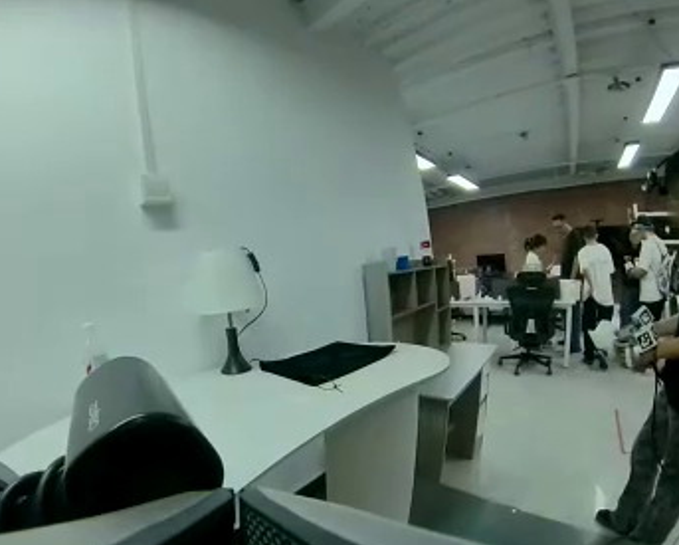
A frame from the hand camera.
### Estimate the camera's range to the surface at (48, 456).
The surface at (48, 456) sits about 29.5 centimeters away.

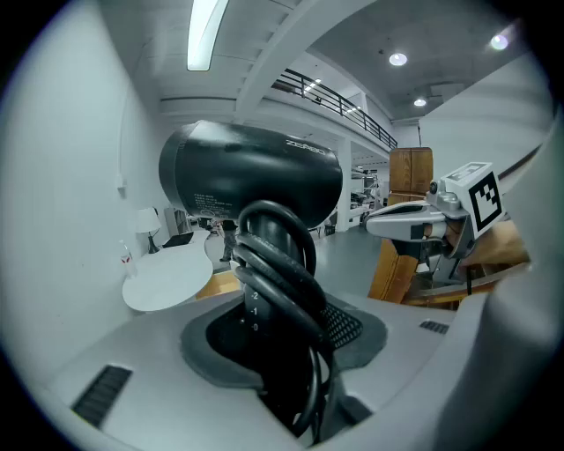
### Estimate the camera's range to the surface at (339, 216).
The surface at (339, 216) sits about 336.8 centimeters away.

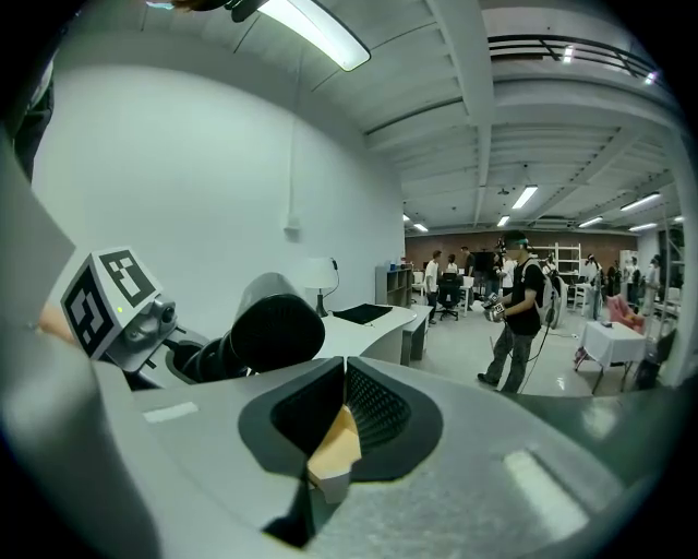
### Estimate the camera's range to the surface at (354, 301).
The surface at (354, 301) sits about 142.2 centimeters away.

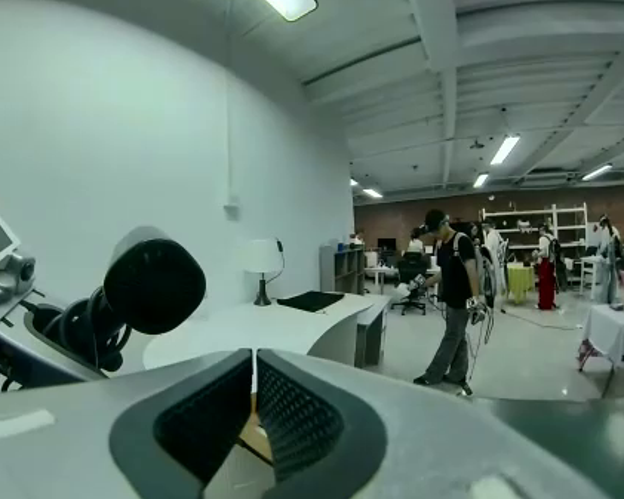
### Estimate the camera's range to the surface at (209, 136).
The surface at (209, 136) sits about 95.6 centimeters away.

